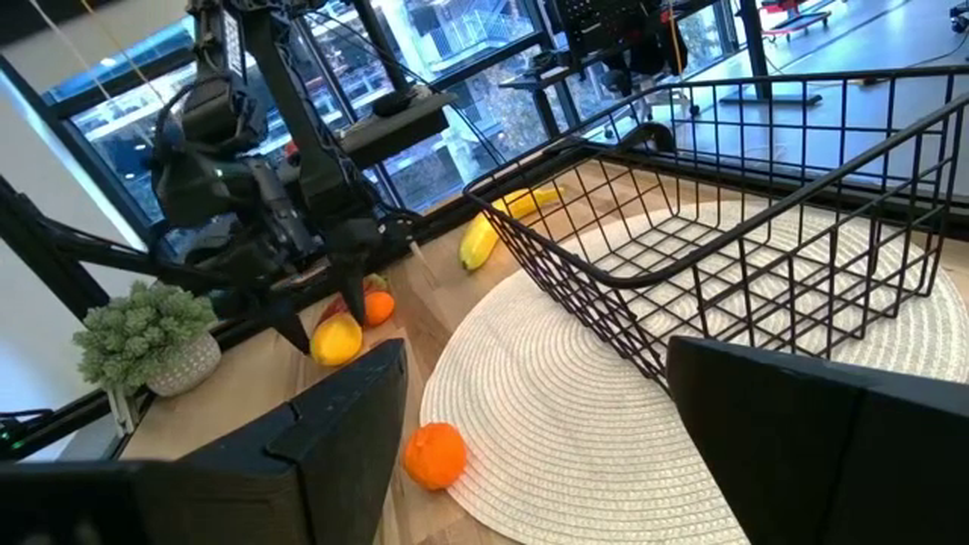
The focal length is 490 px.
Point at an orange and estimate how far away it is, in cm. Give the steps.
Position in the image: (435, 454)
Edge pixels: (413, 478), (458, 433)
Size in pixels = sqrt((458 - 413)^2 + (478 - 433)^2) = 64 px
Actual size ≈ 4.0 cm
Distance from the camera = focal length * actual size / size in pixels = 490 * 4.0 / 64 = 30.6 cm
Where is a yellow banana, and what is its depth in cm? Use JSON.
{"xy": [479, 241], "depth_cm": 60.5}
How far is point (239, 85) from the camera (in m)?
0.492
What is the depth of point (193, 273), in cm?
71.3
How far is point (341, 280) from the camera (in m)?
0.533
